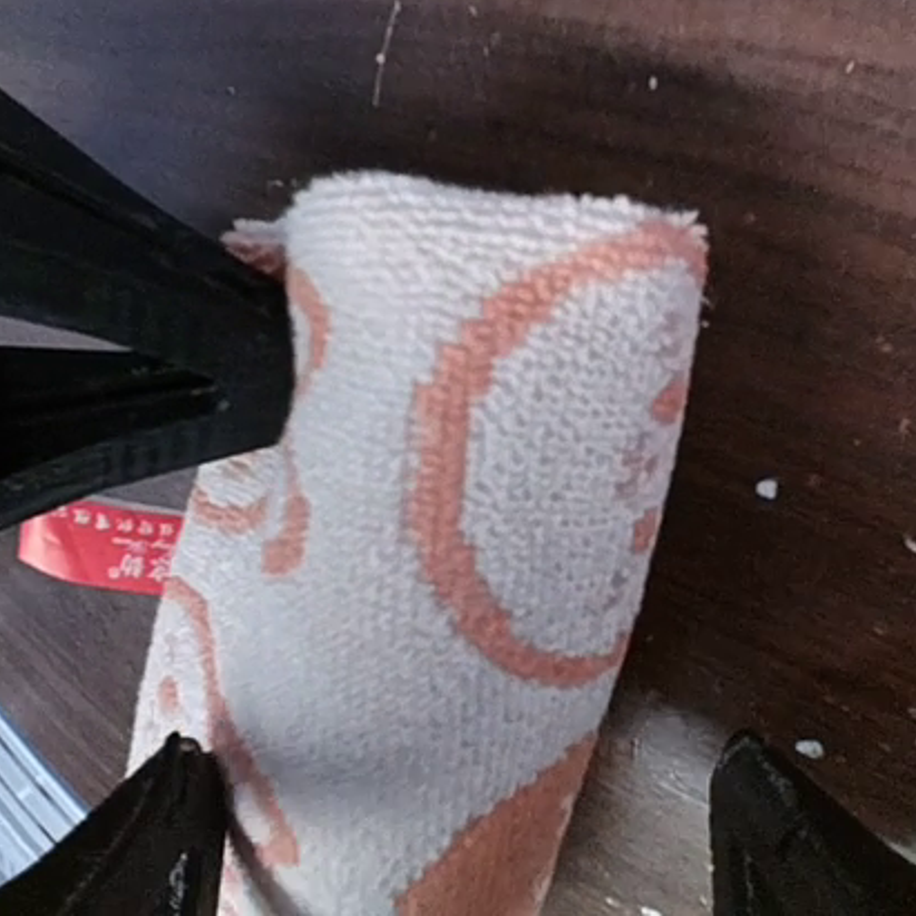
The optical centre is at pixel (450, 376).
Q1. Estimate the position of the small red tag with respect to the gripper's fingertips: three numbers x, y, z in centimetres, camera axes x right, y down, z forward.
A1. [-6.8, -2.4, 3.4]

